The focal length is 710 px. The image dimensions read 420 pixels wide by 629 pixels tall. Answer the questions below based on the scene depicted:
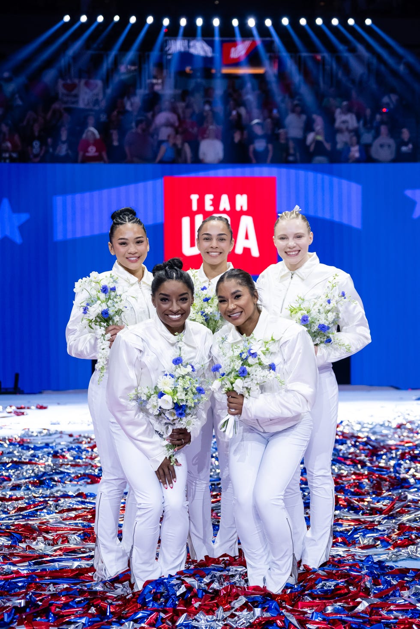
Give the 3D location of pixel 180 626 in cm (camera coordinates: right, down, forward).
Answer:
(-12, 130, 293)

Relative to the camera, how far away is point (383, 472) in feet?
18.5

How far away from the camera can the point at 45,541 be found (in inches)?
165

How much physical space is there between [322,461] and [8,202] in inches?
303

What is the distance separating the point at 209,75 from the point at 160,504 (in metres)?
9.82

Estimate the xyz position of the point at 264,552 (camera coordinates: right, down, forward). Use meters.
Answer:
(0.26, 1.12, 3.30)

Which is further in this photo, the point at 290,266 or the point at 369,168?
the point at 369,168

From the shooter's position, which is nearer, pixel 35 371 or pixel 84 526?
pixel 84 526

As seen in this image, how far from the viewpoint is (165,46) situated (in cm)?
1193

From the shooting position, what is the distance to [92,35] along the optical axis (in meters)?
11.9

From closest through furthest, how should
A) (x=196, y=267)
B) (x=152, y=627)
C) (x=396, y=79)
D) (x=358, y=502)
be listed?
(x=152, y=627), (x=358, y=502), (x=196, y=267), (x=396, y=79)

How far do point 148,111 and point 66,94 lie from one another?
1.34m

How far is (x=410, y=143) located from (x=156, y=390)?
31.2 ft

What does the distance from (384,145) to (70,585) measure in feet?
31.5

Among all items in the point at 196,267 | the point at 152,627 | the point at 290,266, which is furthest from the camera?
the point at 196,267

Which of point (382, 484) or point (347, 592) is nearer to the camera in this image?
point (347, 592)

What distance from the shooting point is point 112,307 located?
363 cm

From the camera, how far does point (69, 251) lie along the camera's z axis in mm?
10250

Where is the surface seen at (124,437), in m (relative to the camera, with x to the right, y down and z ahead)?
(-0.41, 0.59, 3.38)

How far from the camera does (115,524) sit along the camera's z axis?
3600mm

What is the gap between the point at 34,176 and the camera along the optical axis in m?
10.2

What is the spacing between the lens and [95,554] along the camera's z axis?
3.65 meters

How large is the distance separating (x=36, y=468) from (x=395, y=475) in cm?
291
